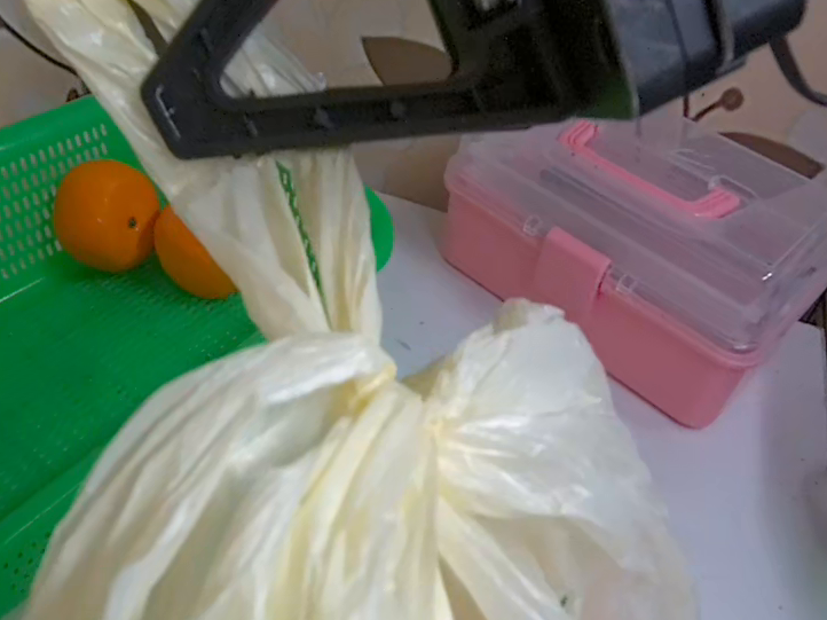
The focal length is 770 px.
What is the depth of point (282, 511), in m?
0.101
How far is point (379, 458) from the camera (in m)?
0.109
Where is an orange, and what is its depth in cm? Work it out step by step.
Pixel: (109, 199)
Endpoints: (53, 206), (155, 223)
Size in pixels = sqrt((155 - 53)^2 + (223 - 206)^2) = 103 px
True size ≈ 6.9 cm
Distance = focal length * true size / size in pixels = 770 * 6.9 / 103 = 51.6 cm
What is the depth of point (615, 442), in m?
0.135
